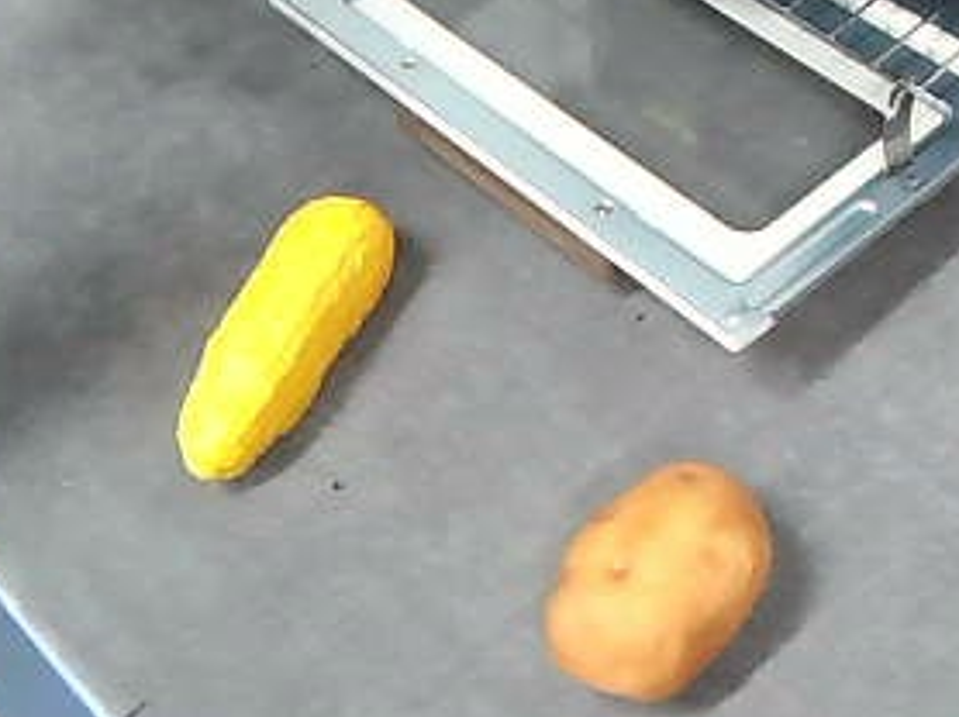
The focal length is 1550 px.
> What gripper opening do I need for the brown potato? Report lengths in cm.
6
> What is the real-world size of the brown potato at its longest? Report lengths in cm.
9
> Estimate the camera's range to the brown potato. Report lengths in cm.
50
